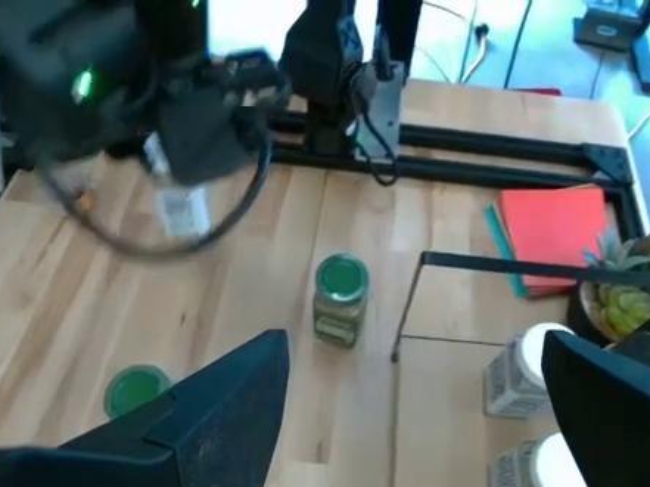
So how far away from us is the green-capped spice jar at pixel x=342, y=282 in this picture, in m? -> I'd say 0.393 metres.
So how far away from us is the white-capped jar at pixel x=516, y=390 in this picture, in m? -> I'd say 0.346 metres.
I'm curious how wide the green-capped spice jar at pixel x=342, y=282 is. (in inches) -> Around 1.7 inches across.
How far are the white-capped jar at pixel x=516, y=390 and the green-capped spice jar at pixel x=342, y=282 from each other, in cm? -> I'd say 15.7 centimetres.
